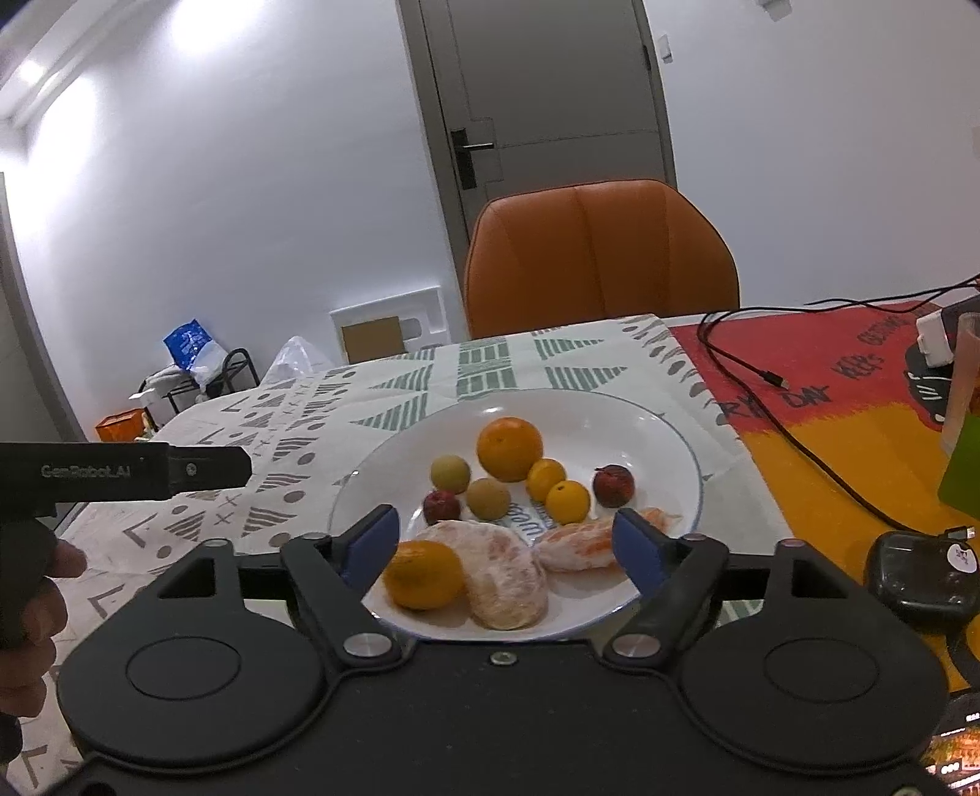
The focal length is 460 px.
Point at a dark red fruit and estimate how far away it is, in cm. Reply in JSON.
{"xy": [613, 485], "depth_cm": 24.9}
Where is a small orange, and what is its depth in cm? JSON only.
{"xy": [423, 574], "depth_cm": 19.7}
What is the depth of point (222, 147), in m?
1.385
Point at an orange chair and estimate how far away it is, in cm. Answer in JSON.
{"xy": [601, 258], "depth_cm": 76.6}
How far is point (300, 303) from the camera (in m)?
1.720
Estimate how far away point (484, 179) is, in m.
1.516
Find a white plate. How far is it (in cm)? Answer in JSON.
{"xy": [668, 441], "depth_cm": 25.3}
